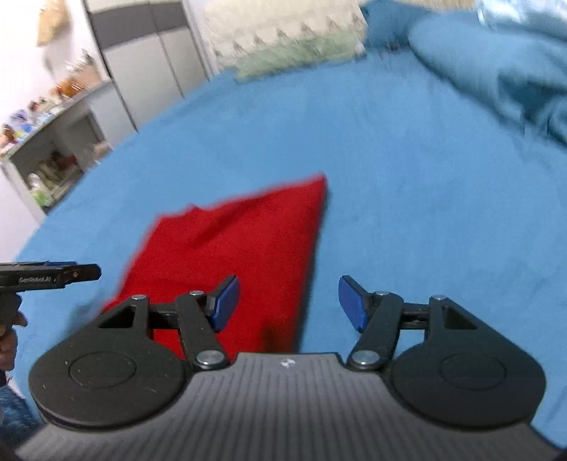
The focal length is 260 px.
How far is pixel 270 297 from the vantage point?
0.206m

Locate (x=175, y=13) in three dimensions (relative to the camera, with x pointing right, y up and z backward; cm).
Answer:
(-81.5, 156.0, -131.5)

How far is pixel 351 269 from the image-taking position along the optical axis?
9.52 inches

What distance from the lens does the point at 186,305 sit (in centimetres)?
8.8

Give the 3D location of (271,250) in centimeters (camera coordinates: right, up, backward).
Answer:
(-1.4, -2.0, -24.0)

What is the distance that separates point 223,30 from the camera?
1.314m

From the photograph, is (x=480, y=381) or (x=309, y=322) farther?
(x=309, y=322)

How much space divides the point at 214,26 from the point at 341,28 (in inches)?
31.85

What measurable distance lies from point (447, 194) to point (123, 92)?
1464mm

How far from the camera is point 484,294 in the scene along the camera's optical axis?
0.173 meters

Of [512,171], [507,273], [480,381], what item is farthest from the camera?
[512,171]

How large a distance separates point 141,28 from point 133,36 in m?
0.111

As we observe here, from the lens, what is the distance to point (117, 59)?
3.177 ft

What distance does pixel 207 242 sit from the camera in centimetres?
26.3

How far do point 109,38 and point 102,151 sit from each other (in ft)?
2.173

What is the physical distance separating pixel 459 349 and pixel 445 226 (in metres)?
0.231

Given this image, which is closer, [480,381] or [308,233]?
[480,381]

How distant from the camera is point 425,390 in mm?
44

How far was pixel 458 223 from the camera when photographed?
243 millimetres

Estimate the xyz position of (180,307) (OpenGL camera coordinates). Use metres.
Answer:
(-0.038, -0.028, -0.086)

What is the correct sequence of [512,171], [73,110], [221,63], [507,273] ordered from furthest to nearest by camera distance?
[221,63], [73,110], [512,171], [507,273]

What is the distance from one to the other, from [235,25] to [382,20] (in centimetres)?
89.0

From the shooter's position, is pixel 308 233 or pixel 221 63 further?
pixel 221 63
